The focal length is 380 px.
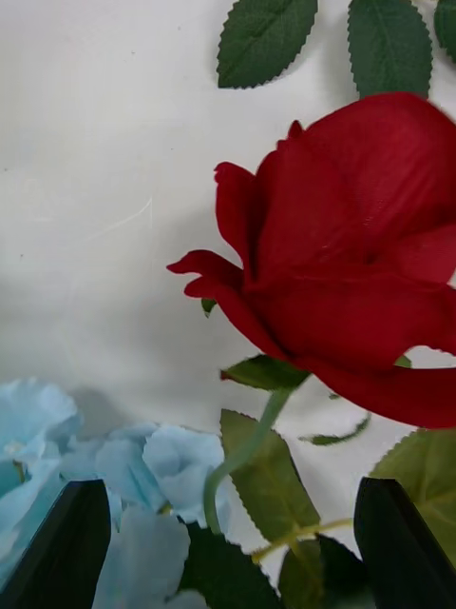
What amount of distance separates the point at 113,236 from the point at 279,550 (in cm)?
15.3

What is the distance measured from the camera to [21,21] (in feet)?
0.499

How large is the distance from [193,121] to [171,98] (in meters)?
0.013

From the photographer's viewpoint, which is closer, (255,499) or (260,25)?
(260,25)

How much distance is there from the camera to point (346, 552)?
0.158 m

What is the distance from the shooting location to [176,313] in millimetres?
156

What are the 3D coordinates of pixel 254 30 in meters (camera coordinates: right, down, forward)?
(0.011, -0.102, 0.138)

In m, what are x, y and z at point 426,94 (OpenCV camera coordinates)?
(0.076, -0.079, 0.138)

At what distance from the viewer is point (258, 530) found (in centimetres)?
16.2

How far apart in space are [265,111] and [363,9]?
48mm

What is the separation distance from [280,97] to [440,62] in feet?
0.196

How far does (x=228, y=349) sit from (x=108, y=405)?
5.9 centimetres

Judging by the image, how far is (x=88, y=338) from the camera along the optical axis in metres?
0.161

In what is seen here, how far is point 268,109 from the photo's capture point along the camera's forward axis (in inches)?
5.74

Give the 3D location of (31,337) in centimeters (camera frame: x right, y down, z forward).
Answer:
(-8.5, 1.4, 16.4)

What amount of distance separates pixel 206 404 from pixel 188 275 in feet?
0.181

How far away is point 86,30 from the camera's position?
0.150 metres

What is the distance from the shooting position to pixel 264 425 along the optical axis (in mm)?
157

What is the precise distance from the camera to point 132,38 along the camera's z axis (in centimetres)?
14.8
